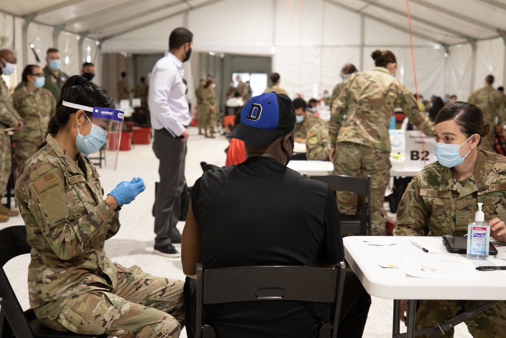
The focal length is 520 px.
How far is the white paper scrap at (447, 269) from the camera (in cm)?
179.4
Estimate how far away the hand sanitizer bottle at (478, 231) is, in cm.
194.1
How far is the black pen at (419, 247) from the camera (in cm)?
211.3
